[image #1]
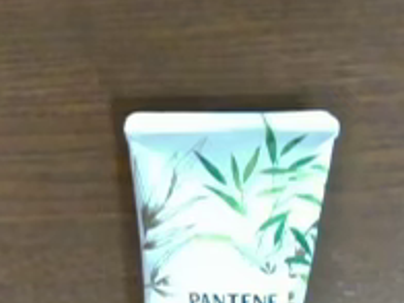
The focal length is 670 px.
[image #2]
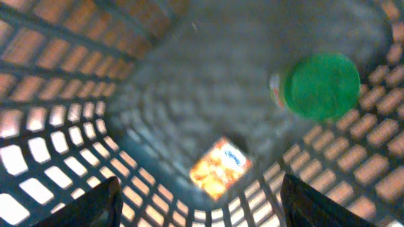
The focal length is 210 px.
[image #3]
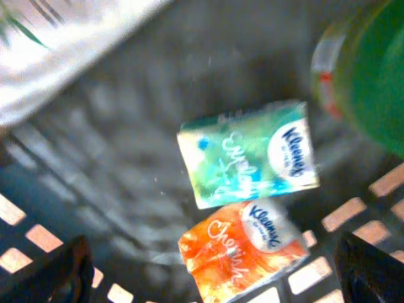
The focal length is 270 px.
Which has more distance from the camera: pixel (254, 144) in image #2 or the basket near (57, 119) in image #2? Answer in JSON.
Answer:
{"value": "pixel (254, 144) in image #2"}
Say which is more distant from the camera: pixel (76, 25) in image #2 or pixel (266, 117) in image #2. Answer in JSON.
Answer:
{"value": "pixel (266, 117) in image #2"}
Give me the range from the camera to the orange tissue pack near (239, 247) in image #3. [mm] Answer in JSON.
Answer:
{"value_mm": 171}
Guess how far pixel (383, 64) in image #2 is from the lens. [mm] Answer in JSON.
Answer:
{"value_mm": 252}
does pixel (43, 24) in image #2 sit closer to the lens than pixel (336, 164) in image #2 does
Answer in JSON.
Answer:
{"value": true}
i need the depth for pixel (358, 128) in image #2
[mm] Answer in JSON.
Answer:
{"value_mm": 217}
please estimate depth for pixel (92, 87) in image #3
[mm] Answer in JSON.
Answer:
{"value_mm": 180}
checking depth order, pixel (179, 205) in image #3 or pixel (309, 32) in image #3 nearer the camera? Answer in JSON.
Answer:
{"value": "pixel (309, 32) in image #3"}
